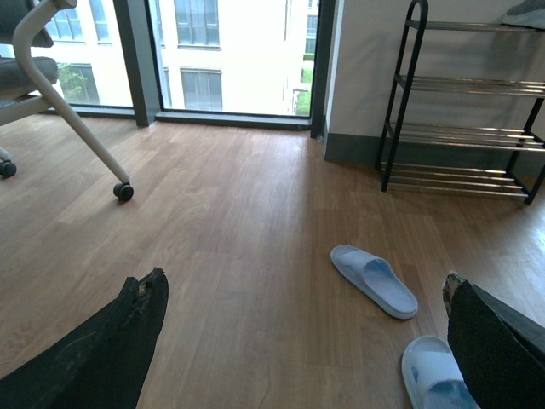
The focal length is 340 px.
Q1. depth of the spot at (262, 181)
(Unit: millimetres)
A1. 1185

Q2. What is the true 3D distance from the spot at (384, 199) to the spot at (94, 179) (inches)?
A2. 39

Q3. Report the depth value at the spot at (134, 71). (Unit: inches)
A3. 60

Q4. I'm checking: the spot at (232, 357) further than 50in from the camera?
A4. No.

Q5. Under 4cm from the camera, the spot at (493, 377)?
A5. No.

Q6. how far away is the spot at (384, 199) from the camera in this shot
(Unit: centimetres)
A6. 109

